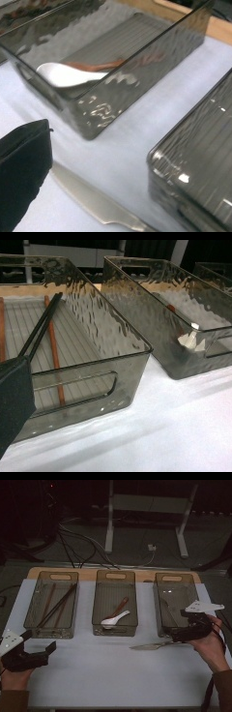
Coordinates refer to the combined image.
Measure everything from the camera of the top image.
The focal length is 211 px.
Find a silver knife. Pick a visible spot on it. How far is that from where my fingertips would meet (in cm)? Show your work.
Where the fingertips would meet: at (148, 132), depth ≈ 11.2 cm
Silver knife: at (97, 203), depth ≈ 20.5 cm
Ahead = object depth - fingertip depth = 20.5 - 11.2 = 9.3 cm
Right of the fingertips ≈ -4.3 cm
Down from the fingertips ≈ 7.7 cm
Total distance = √(ahead² + right² + down²) = √(9.3² + (-4.3)² + 7.7²) = 12.8 cm
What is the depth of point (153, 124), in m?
0.256
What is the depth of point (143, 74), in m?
0.252
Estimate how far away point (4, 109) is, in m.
0.282
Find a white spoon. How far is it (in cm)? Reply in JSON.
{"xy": [73, 73], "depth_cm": 28.6}
